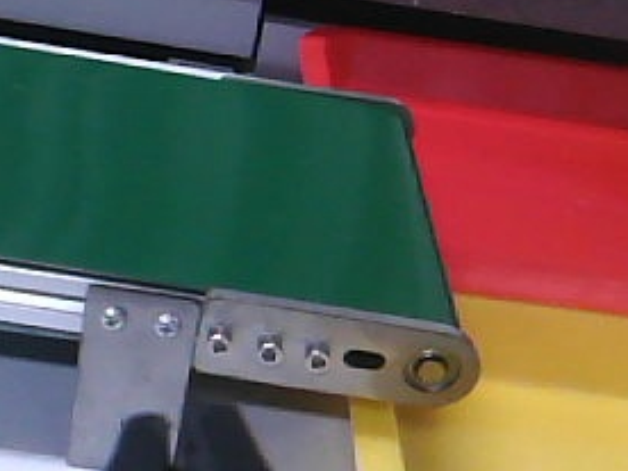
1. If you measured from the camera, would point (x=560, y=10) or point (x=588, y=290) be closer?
point (x=588, y=290)
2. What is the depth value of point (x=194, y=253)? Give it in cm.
33.4
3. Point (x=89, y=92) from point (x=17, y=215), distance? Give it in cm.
9.5
